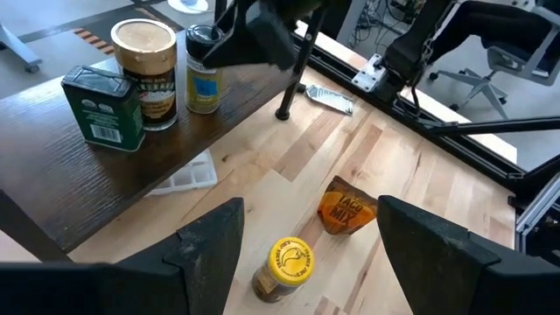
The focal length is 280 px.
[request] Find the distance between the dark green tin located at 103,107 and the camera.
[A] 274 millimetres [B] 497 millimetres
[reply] A
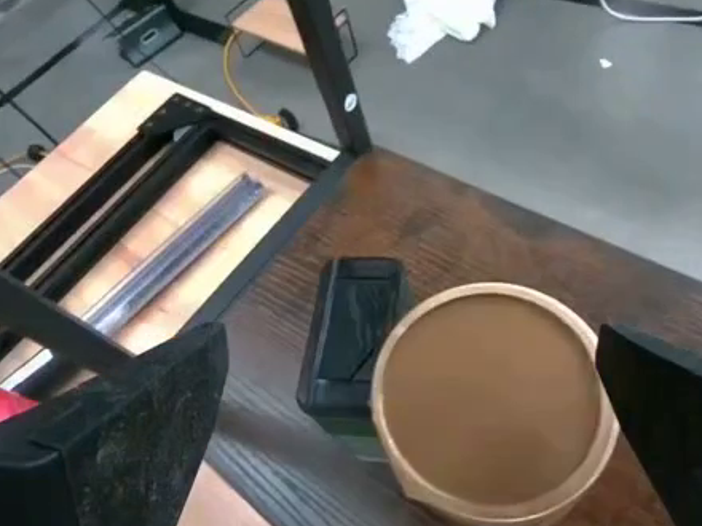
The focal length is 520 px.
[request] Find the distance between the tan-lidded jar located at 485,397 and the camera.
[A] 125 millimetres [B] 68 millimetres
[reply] A
